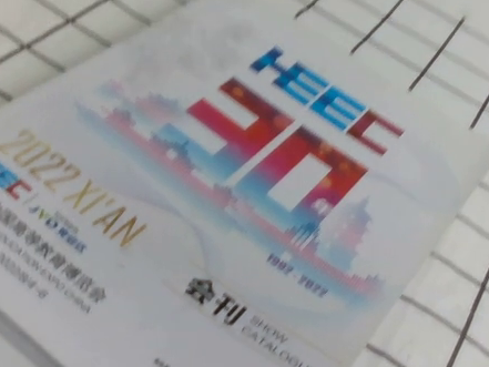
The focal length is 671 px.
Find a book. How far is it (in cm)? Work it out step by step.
Position in the image: (183, 225)
Endpoints: (23, 96), (371, 335)
Apparent span = sqrt((371 - 23)^2 + (335 - 96)^2) = 422 px
True span ≈ 20.8 cm
Depth = focal length * true span / apparent span = 671 * 20.8 / 422 = 33.1 cm
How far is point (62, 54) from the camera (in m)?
0.39
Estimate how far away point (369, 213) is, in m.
0.36
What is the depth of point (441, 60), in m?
0.48
